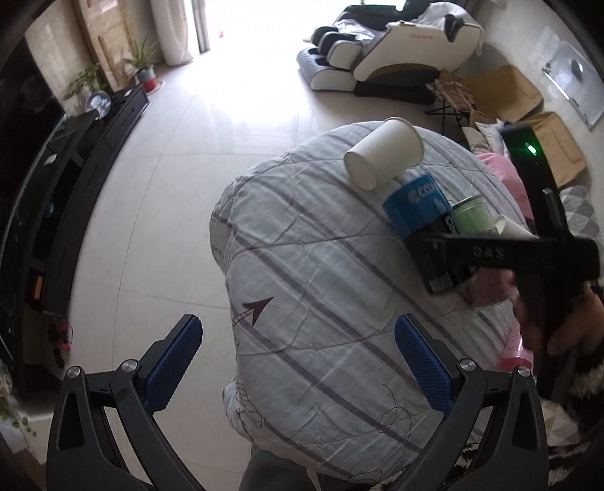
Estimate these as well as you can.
As far as I can tell, the point at <201, 248> is 97.2 centimetres from the camera.
From the viewpoint of this photo, the point at <403, 417> is 18.8 centimetres away.
Between the point at <199, 255> and the point at <187, 144>, the more distant from the lens is the point at <187, 144>.
Relative to the camera, the point at <335, 301> sits at a depth of 22.7 centimetres.
The segment joining the point at <199, 255> and the point at <158, 307> has a length of 30.2 centimetres.
